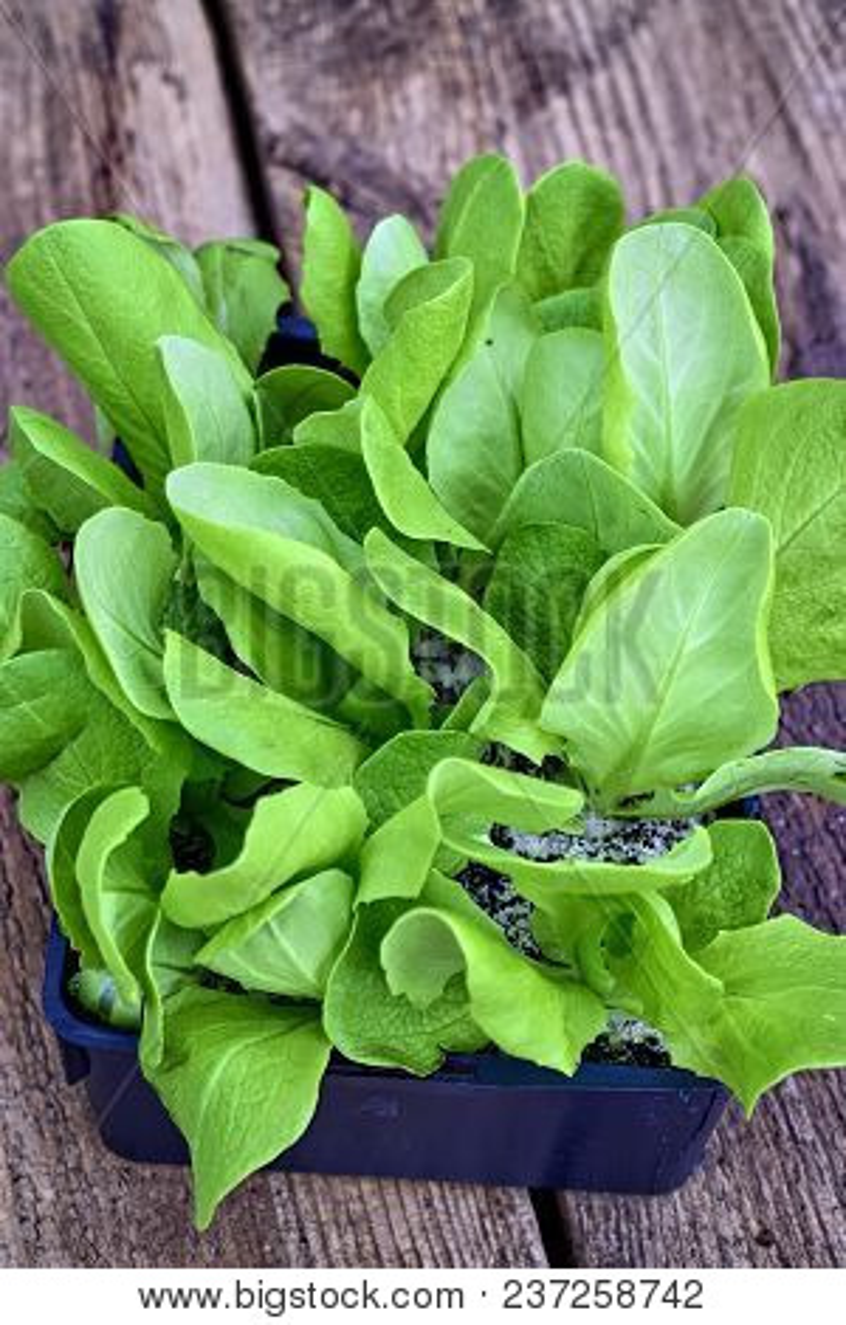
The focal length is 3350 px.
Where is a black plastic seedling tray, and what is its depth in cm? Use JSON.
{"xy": [435, 1106], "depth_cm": 72.4}
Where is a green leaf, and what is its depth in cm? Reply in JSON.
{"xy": [678, 367], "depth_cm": 72.5}
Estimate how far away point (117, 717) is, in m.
0.709
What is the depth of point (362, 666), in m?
0.709
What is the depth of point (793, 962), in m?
0.690
